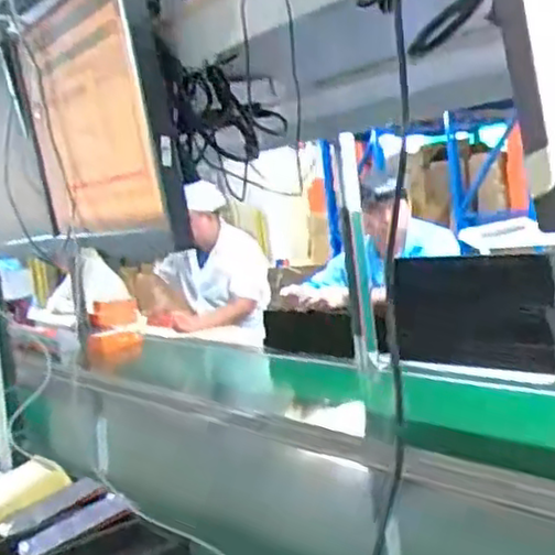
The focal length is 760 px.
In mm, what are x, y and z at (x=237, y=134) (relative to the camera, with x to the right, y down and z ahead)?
(-48, -169, 902)

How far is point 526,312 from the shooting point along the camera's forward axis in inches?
68.53

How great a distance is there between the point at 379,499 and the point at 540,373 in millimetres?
603

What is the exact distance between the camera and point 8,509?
1216 millimetres

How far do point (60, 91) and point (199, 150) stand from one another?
0.223 metres

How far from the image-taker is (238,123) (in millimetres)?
910

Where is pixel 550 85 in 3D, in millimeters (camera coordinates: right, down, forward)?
(157, -110, 433)

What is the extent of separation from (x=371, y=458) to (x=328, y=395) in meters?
0.245

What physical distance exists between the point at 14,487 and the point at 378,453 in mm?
1034

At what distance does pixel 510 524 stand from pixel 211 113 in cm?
170.4

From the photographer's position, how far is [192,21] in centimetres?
86.6

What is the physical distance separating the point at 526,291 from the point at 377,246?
2.003 ft

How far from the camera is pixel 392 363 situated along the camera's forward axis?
203.4 centimetres

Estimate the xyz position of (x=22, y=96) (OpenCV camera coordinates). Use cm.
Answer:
(-34.1, -24.2, 102.3)

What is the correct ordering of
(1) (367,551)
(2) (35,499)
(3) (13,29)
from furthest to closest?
(1) (367,551)
(2) (35,499)
(3) (13,29)

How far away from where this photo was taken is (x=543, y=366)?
5.719 ft

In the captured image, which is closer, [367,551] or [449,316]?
[449,316]

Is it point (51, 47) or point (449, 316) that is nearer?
point (51, 47)

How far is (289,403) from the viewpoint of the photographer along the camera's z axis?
7.354 feet

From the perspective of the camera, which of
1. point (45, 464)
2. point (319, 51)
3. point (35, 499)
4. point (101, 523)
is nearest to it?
point (101, 523)

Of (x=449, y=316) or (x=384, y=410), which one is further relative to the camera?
(x=384, y=410)

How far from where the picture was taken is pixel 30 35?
0.926 meters

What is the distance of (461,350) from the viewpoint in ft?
5.958
